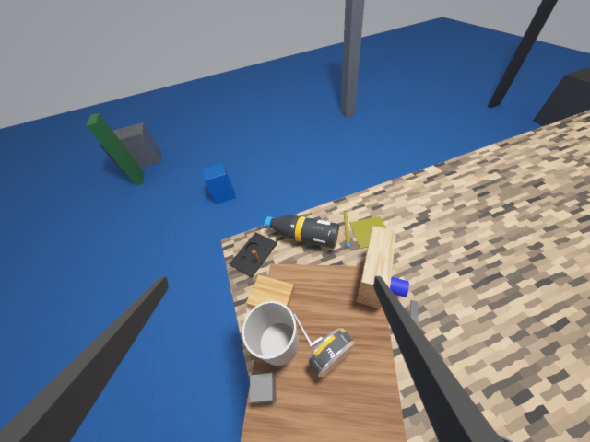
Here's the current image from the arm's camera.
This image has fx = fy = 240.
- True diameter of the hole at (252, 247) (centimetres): 3.4
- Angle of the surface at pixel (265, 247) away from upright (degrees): 89
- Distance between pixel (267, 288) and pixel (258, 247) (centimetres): 13.0
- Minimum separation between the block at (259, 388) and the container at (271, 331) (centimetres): 1.4
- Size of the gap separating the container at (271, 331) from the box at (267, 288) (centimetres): 0.8
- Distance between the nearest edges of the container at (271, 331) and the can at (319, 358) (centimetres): 2.8
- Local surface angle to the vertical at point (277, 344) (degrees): 90
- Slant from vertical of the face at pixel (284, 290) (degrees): 90
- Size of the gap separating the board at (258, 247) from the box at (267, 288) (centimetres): 2.2
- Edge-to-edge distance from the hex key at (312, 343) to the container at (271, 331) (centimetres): 1.0
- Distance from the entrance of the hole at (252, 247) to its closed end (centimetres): 0.6
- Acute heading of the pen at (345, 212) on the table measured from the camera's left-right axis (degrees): 86
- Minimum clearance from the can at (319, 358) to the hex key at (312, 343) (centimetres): 1.4
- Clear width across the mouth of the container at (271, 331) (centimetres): 8.3
